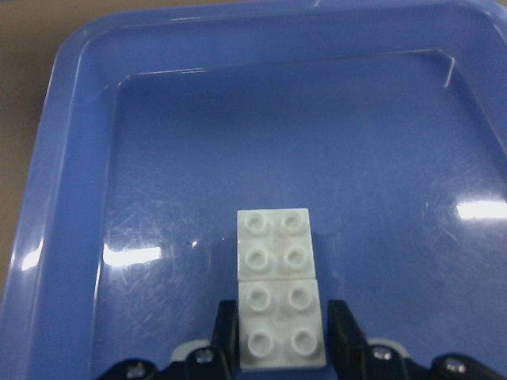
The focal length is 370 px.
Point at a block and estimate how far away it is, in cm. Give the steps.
Position in the image: (275, 251)
Edge pixels: (237, 245), (311, 243)
Size in the image = √((311 - 237)² + (245 - 243)²) = 74 px
Physical size ≈ 3.1 cm
Depth = focal length · physical size / size in the image = 370 · 3.1 / 74 = 15.5 cm
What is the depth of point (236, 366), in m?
0.144
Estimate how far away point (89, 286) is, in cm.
16.7
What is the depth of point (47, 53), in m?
0.251
